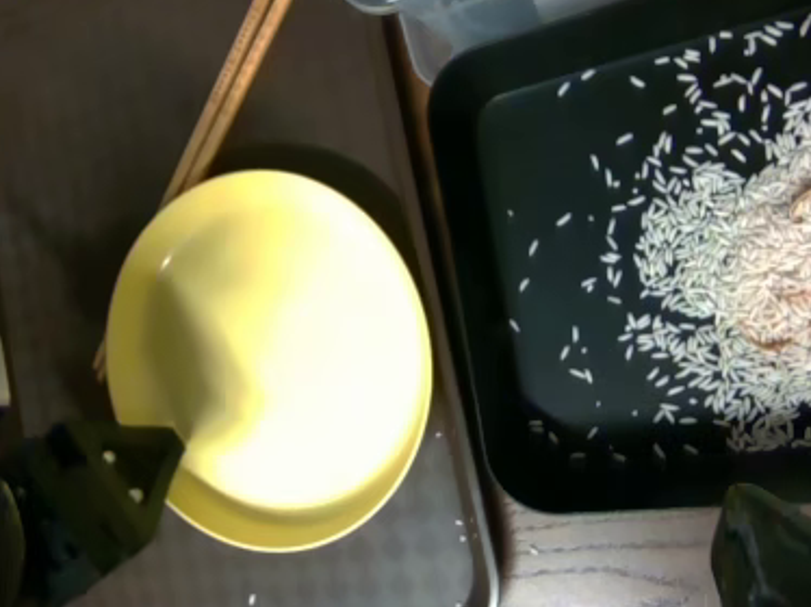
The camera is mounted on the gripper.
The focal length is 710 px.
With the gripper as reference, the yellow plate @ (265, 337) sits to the left.
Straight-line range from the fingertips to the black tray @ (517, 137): twenty-five centimetres.
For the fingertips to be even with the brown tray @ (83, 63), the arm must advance thirty-six centimetres.
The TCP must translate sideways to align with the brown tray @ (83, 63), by seventeen centimetres to the left.
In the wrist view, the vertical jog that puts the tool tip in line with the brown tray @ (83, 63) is two centimetres up.
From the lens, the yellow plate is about thirty-six centimetres away.
